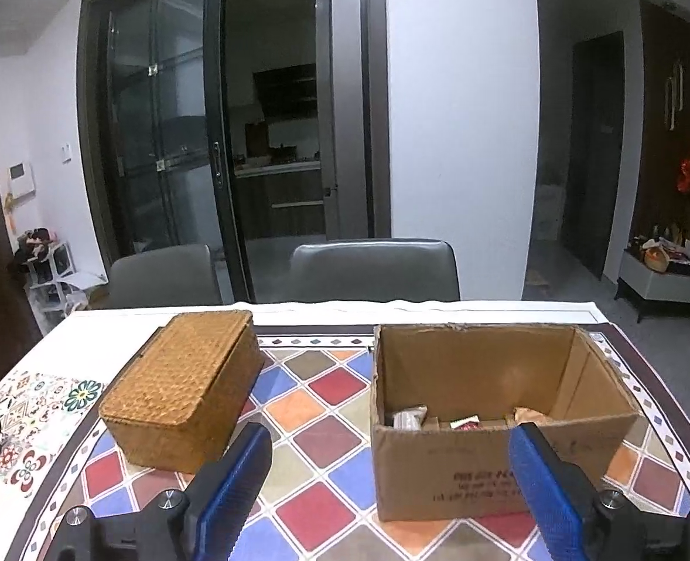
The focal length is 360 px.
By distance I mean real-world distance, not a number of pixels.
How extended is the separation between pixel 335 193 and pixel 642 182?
205.3cm

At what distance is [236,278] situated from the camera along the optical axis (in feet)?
5.75

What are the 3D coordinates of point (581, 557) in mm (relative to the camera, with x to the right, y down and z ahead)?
(49, 58, 47)

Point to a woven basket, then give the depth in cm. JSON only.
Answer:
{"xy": [184, 384], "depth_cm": 40.6}

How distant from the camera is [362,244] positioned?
0.79m

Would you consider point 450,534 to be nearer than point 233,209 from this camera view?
Yes

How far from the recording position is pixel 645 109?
1.57m

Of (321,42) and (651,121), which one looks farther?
(651,121)

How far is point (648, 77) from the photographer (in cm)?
146.9

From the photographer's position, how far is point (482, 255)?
4.749 feet

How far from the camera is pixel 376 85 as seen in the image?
1234 mm

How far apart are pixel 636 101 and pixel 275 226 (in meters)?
3.34

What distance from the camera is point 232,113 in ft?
11.10

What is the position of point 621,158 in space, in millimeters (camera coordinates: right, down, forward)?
(1997, -1012, 2008)

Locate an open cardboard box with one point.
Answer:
(488, 420)

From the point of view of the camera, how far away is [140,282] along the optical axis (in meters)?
0.91

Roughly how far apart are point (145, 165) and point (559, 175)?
3.48 metres

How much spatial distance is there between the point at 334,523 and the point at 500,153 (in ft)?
4.49

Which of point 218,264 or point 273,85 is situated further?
point 273,85
